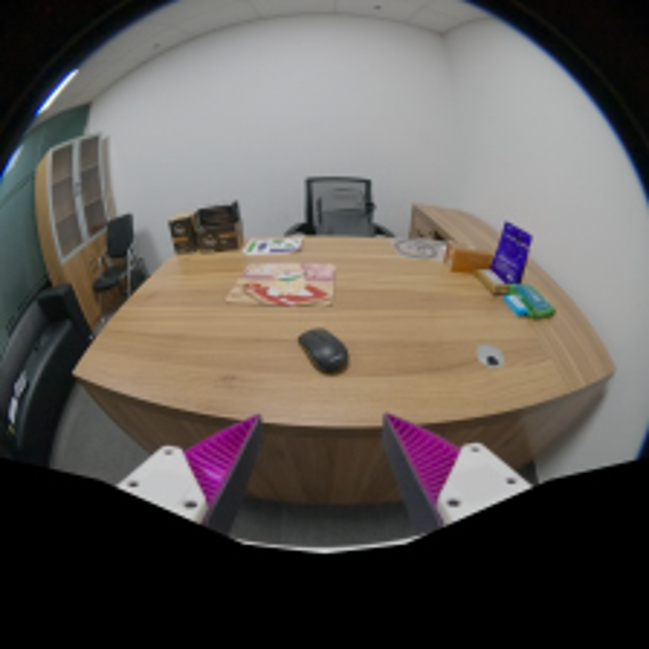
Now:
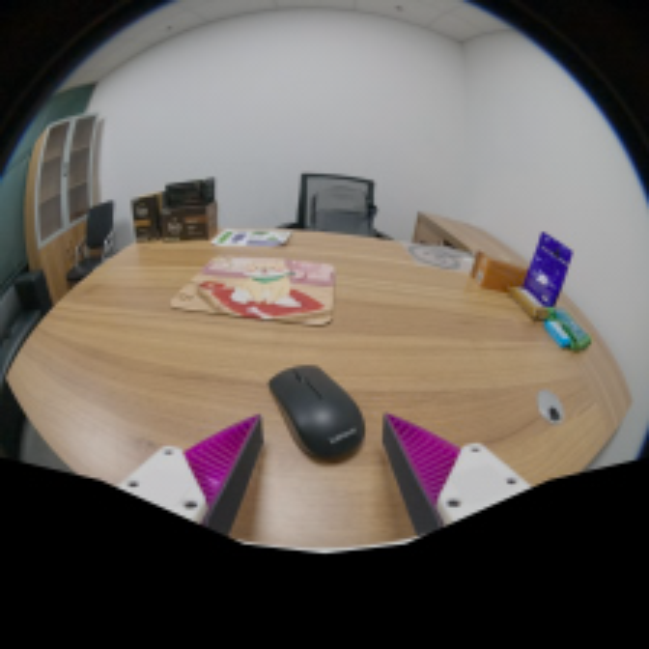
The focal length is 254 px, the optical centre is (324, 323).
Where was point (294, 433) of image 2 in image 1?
[312, 360]
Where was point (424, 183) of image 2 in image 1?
[418, 176]
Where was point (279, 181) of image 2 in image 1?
[286, 184]
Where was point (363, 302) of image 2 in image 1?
[354, 290]
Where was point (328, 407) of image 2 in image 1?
[330, 346]
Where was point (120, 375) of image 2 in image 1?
[202, 345]
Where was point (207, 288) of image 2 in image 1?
[249, 288]
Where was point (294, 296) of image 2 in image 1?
[308, 289]
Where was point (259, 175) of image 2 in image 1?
[267, 180]
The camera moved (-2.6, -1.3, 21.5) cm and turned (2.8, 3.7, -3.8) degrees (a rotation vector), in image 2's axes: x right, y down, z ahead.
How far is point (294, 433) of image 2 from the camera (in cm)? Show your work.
Match in image 1: (312, 360)
Lens distortion: too large to triangulate
Depth by eye ~ 20.5 cm
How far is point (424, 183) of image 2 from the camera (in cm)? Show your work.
Match in image 1: (418, 176)
Lens distortion: too large to triangulate
Depth by eye ~ 153.6 cm
